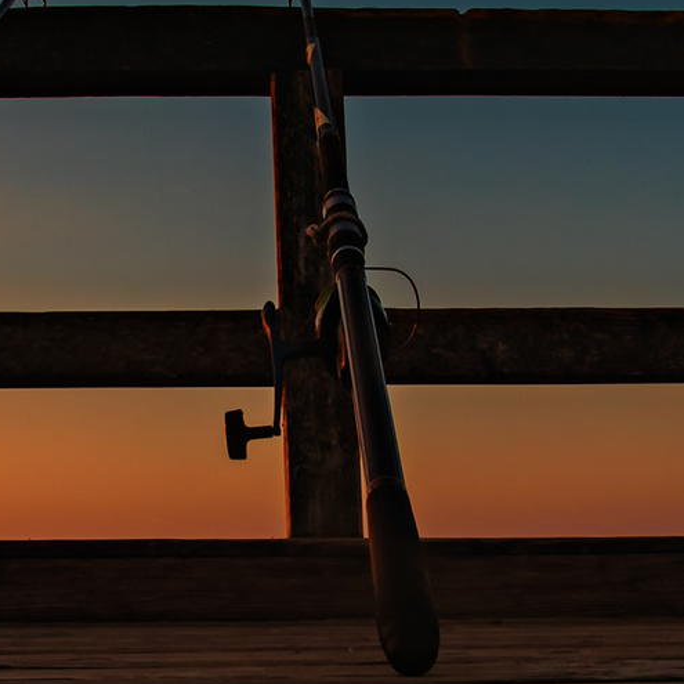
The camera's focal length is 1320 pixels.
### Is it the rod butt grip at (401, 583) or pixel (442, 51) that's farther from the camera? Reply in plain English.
Pixel (442, 51), by depth.

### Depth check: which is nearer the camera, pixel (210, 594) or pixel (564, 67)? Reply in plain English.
Pixel (210, 594) is closer.

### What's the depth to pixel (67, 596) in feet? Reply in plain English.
Looks like 7.3 feet.

